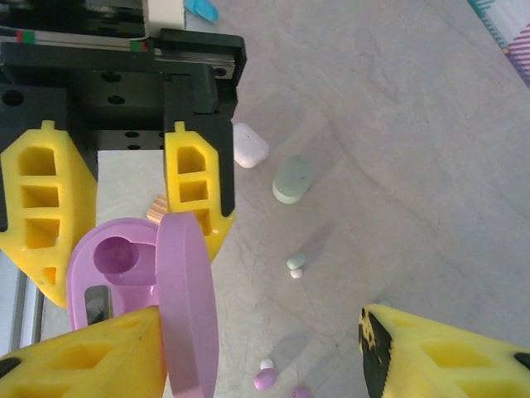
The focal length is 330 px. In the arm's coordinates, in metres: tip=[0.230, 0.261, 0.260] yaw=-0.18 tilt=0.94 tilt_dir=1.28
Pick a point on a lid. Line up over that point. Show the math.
Lid: pixel (186, 307)
Where the gripper would land: (228, 353)
Gap right in the picture ≈ -0.022 m
Gap up in the picture ≈ 0.002 m
Picture right, in the arm's axes = (cos(yaw), sin(yaw)) = (cos(-0.18), sin(-0.18)) = (0.984, -0.179)
Picture up, in the arm's axes = (-sin(yaw), cos(yaw)) = (0.179, 0.984)
Move = gap right × picture right + gap up × picture up = -0.022 × (0.984, -0.179) + 0.002 × (0.179, 0.984) = (-0.021, 0.006) m
Target = tip + move = (0.230, 0.261) + (-0.021, 0.006) = (0.209, 0.267) m
Distance to move = √((-0.021)² + 0.006²) = 0.022 m
Lined up to begin with (within 0.02 m)? 0.022 ≥ 0.02, so no
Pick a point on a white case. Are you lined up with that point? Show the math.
White case: pixel (248, 145)
Where the gripper would land: (228, 353)
Gap right in the picture ≈ 0.014 m
Gap up in the picture ≈ 0.229 m
Picture right, in the arm's axes = (cos(yaw), sin(yaw)) = (cos(-0.18), sin(-0.18)) = (0.984, -0.179)
Picture up, in the arm's axes = (-sin(yaw), cos(yaw)) = (0.179, 0.984)
Move = gap right × picture right + gap up × picture up = 0.014 × (0.984, -0.179) + 0.229 × (0.179, 0.984) = (0.055, 0.223) m
Target = tip + move = (0.230, 0.261) + (0.055, 0.223) = (0.285, 0.484) m
Distance to move = √(0.055² + 0.223²) = 0.230 m
Lined up (within 0.02 m)? 0.230 ≥ 0.02, so no
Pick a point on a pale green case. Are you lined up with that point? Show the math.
Pale green case: pixel (292, 178)
Where the gripper would land: (228, 353)
Gap right in the picture ≈ 0.065 m
Gap up in the picture ≈ 0.181 m
Picture right, in the arm's axes = (cos(yaw), sin(yaw)) = (cos(-0.18), sin(-0.18)) = (0.984, -0.179)
Picture up, in the arm's axes = (-sin(yaw), cos(yaw)) = (0.179, 0.984)
Move = gap right × picture right + gap up × picture up = 0.065 × (0.984, -0.179) + 0.181 × (0.179, 0.984) = (0.096, 0.166) m
Target = tip + move = (0.230, 0.261) + (0.096, 0.166) = (0.326, 0.427) m
Distance to move = √(0.096² + 0.166²) = 0.192 m
Lined up (within 0.02 m)? 0.192 ≥ 0.02, so no
